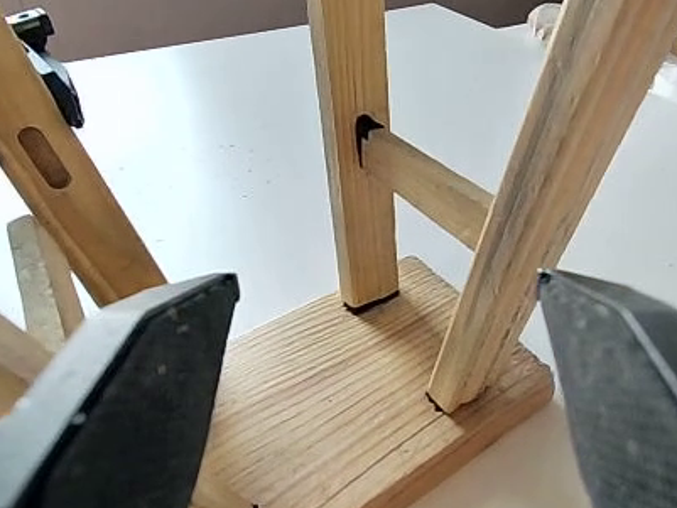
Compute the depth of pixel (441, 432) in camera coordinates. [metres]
0.240 m
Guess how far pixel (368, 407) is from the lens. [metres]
0.259 m
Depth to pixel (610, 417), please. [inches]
2.7 in
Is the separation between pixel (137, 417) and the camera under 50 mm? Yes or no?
No
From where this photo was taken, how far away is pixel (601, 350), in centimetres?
7.3 cm
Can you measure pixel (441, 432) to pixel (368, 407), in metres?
0.039 m
